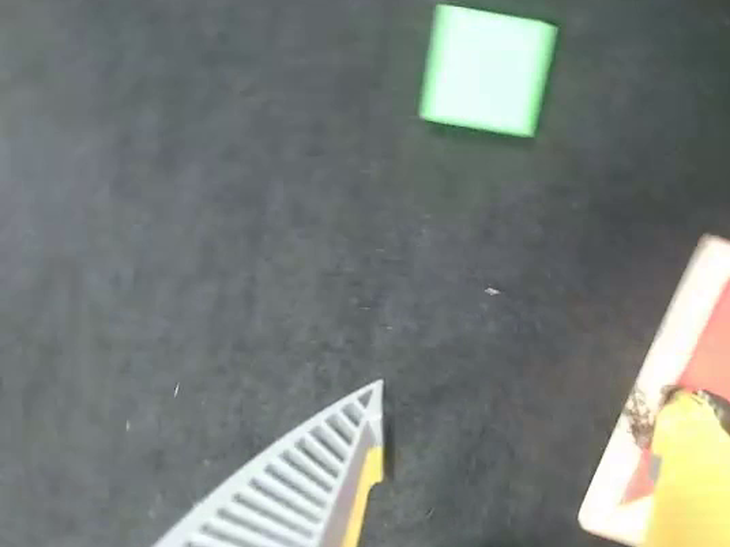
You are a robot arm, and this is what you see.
Input: please estimate depth for the green square
Answer in m.
Output: 0.194
Input: please estimate depth for the tray
Answer in m.
Output: 0.233
Input: the green square, width
Answer in m.
Output: 0.039
